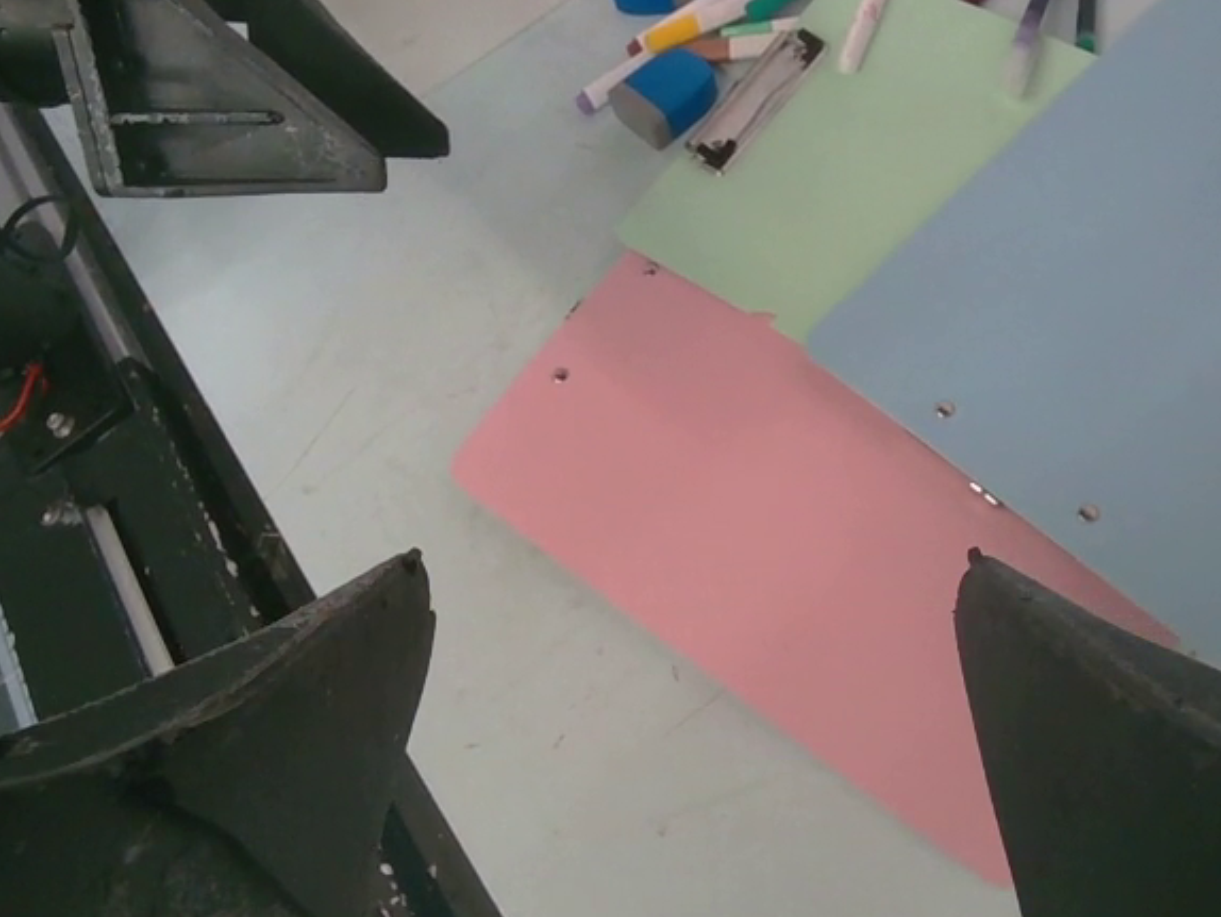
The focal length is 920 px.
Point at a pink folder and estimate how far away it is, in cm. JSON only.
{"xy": [709, 479], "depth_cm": 41.9}
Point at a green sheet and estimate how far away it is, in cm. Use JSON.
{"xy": [777, 230], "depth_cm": 47.1}
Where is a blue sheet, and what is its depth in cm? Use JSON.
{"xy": [1202, 298], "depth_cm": 39.8}
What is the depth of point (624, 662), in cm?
39.7
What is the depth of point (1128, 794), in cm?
8.9
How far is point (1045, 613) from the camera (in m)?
0.114
